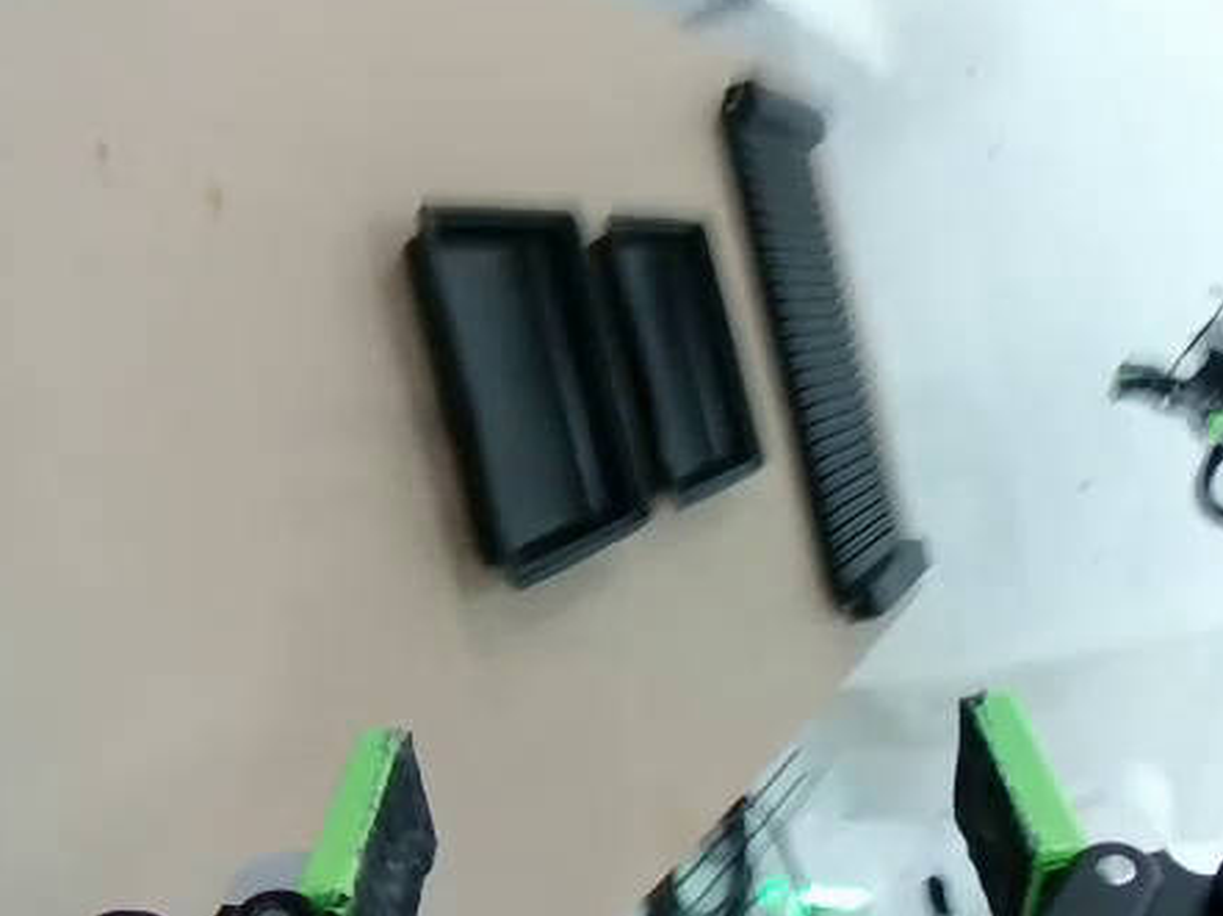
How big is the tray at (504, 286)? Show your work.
Actual span ≈ 19.0 cm
Edge pixels: (483, 208), (572, 562)
Span in pixels = √((572 - 483)² + (562 - 208)²) = 365 px
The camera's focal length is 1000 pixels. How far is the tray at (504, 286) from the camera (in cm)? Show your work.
Depth = focal length × actual span / span in pixels = 1000 × 19.0 / 365 = 52.1 cm
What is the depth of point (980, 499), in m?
2.002
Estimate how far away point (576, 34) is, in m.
0.672
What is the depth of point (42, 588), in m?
0.282
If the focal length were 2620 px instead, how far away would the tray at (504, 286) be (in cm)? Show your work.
Depth = focal length × actual span / span in pixels = 2620 × 19.0 / 365 = 136.4 cm
